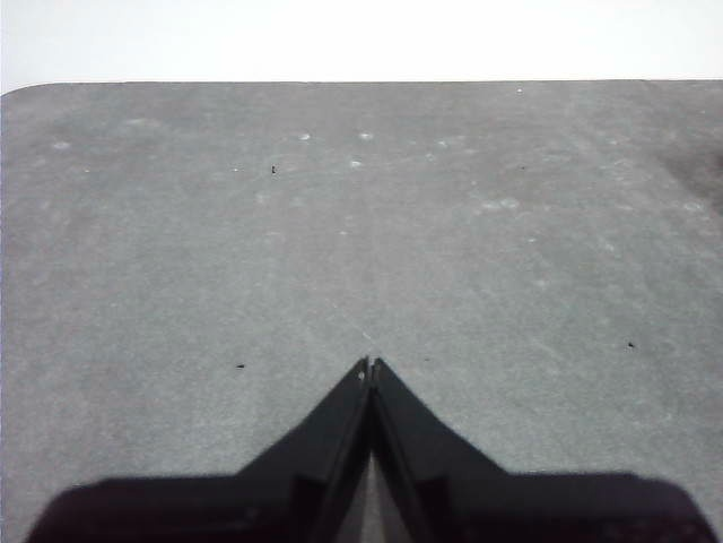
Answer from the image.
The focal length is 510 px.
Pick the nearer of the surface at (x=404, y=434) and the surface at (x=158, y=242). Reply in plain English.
The nearer to the camera, of the surface at (x=404, y=434) and the surface at (x=158, y=242), is the surface at (x=404, y=434).
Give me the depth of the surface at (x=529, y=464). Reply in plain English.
The range from the camera to the surface at (x=529, y=464) is 229 mm.
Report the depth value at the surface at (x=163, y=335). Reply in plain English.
The photo places the surface at (x=163, y=335) at a depth of 292 mm.
